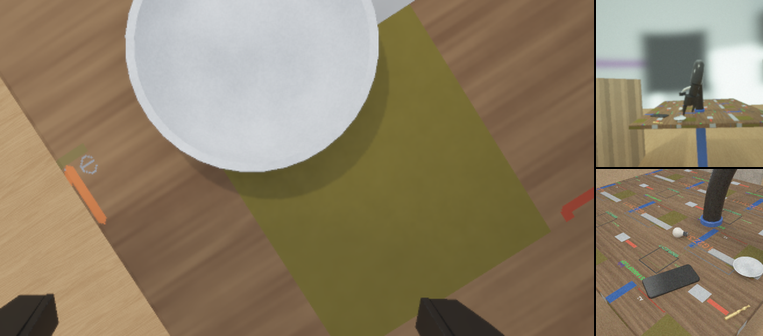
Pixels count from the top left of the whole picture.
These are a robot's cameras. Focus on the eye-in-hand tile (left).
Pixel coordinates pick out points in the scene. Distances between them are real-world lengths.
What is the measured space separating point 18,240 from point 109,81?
3.114ft

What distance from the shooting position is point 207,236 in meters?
0.173

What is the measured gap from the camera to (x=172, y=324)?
0.561ft

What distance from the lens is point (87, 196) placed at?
16.7 centimetres

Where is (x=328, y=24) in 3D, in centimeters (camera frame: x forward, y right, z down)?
(17.5, 1.0, -5.2)

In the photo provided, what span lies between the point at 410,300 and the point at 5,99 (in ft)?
3.361

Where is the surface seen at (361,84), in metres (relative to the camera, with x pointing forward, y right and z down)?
(0.166, 0.021, -0.028)

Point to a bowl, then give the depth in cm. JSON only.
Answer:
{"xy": [252, 43], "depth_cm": 17.3}

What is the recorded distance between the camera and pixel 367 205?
0.598ft

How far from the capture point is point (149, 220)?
17.0 cm

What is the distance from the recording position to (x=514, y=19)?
19.1cm

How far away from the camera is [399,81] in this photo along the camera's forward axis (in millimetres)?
185

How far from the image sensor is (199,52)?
0.559 ft
